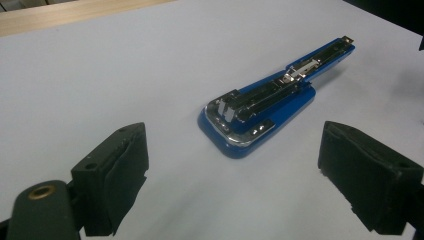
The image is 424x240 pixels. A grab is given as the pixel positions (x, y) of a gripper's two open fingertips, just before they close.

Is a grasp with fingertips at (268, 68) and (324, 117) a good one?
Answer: Yes

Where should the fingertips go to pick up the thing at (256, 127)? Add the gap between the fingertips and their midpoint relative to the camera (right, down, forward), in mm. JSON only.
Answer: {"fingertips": [[271, 76], [314, 111]], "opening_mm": 61, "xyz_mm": [87, -30, 235]}

